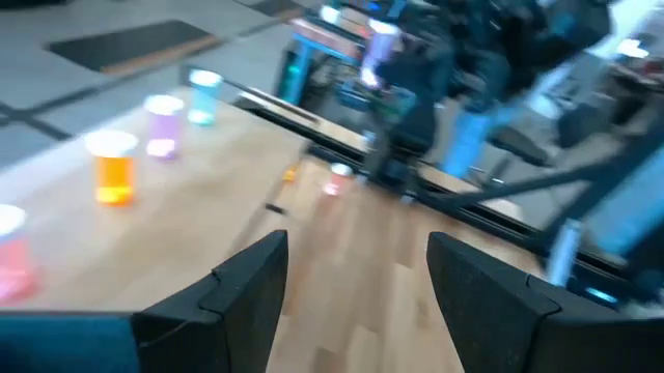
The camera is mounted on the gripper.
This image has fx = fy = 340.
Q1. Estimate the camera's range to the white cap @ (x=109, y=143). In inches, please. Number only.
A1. 10.0

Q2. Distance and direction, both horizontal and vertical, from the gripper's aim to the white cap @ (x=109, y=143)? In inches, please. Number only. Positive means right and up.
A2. -7.2, 0.1

